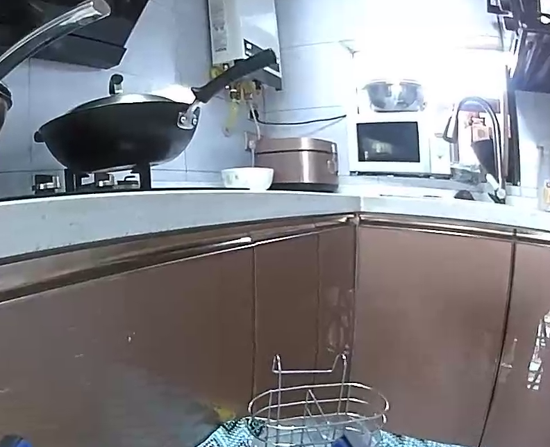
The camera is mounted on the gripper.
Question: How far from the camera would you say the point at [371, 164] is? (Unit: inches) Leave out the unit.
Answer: 67.7

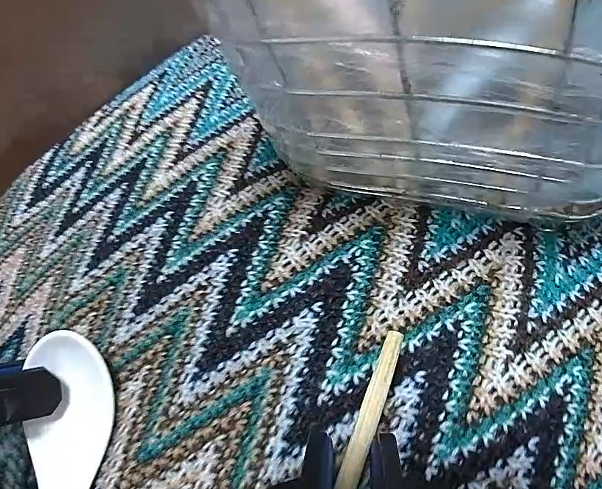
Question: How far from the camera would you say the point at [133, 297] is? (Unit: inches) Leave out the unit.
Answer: 6.9

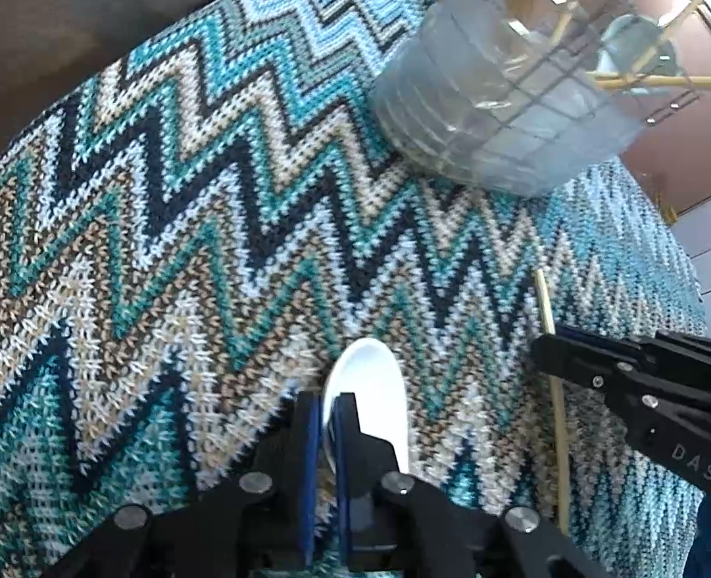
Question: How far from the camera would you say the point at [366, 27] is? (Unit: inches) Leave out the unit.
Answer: 9.1

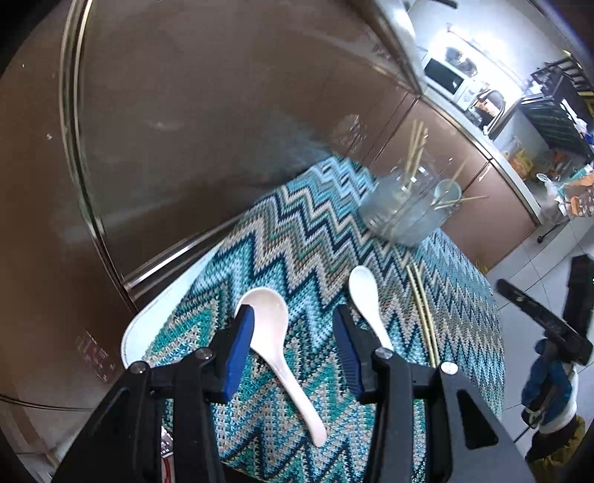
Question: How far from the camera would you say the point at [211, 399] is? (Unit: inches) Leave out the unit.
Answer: 2.4

